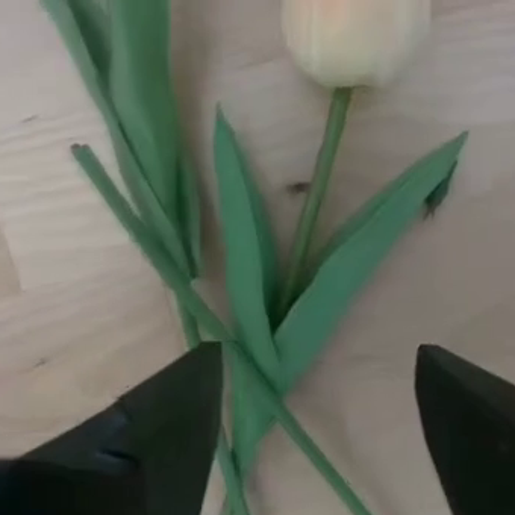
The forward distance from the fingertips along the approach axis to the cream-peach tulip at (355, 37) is 2 centimeters.
